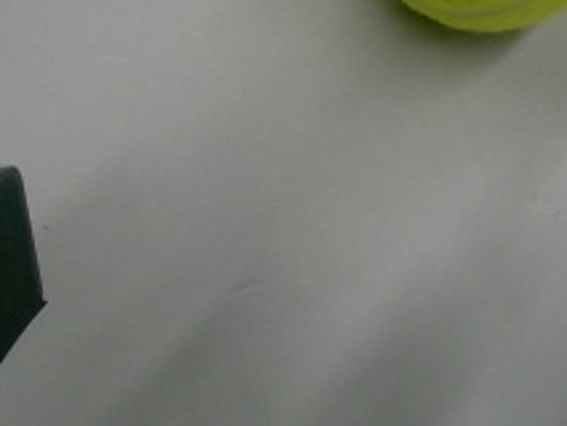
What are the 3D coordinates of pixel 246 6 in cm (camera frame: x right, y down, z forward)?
(-1.0, -5.6, 15.9)

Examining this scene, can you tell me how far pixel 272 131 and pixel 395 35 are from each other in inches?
1.75

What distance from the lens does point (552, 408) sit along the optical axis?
122 mm

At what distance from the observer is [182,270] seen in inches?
5.20

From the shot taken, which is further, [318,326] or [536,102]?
[536,102]

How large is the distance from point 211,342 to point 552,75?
112mm

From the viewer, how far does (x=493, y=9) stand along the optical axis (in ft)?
0.43

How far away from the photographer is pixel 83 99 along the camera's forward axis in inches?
5.80

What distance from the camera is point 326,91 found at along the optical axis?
150 mm

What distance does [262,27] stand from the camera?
0.512 ft

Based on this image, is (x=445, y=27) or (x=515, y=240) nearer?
(x=515, y=240)

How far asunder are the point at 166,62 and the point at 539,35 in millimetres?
101

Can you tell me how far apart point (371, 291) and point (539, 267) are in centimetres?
4.0

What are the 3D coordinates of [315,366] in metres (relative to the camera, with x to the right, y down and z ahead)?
(0.007, 0.033, 0.125)

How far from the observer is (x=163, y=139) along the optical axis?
0.472ft

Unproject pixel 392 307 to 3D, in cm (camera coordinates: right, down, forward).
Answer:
(2.5, 2.1, 13.0)

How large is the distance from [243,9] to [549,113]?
0.09 meters

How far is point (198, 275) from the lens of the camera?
13.2 centimetres

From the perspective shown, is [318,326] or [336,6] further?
[336,6]

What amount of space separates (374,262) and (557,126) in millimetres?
62

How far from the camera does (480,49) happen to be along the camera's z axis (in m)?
0.15
